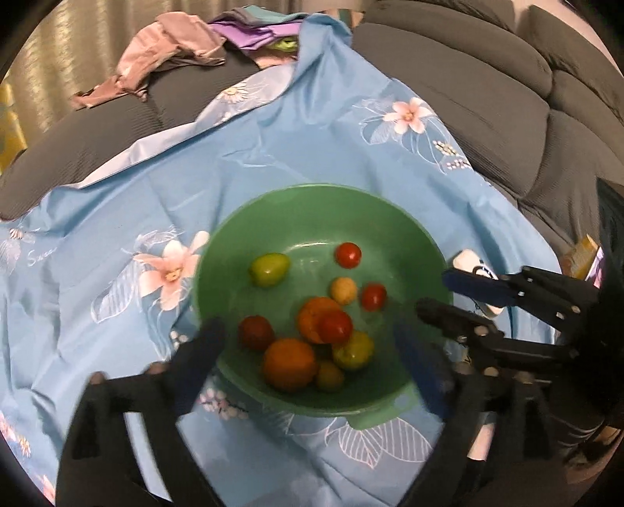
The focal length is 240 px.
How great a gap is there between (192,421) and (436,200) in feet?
1.496

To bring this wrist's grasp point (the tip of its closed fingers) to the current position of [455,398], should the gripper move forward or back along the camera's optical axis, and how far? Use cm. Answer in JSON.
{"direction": "back", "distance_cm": 7.2}

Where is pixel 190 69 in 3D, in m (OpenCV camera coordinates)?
(-0.275, -0.414, 0.359)

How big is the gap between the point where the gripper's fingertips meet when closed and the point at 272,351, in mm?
70

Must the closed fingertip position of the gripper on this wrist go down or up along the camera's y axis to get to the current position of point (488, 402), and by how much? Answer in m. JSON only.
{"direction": "down", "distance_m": 0.026}

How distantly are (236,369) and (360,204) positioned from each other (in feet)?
0.623

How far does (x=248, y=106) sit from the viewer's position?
0.426 metres

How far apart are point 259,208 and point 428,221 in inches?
9.93

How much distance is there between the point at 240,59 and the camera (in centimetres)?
42.2

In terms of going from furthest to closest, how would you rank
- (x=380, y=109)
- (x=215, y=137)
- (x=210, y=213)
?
(x=380, y=109)
(x=215, y=137)
(x=210, y=213)

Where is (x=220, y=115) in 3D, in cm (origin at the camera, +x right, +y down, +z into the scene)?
(-19.2, -29.0, 41.1)

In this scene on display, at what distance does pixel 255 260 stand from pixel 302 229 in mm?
62

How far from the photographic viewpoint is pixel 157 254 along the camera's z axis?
0.247m

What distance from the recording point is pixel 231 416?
145mm

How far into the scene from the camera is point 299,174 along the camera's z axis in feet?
1.226

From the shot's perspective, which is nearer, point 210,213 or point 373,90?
point 210,213

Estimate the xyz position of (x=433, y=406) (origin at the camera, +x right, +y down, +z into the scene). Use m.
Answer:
(0.044, 0.055, 0.066)

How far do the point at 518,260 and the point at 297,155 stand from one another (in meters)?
0.436

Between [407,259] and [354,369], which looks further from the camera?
[407,259]

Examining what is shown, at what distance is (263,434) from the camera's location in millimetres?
139

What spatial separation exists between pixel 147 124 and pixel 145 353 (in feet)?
1.472

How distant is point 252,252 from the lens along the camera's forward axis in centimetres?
23.5

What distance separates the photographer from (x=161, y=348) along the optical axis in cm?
19.8

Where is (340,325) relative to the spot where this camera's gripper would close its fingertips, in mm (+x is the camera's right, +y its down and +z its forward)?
(21, 20, 49)

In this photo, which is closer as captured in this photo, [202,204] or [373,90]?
[202,204]

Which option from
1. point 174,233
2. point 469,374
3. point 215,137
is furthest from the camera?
point 215,137

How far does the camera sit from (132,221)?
0.970ft
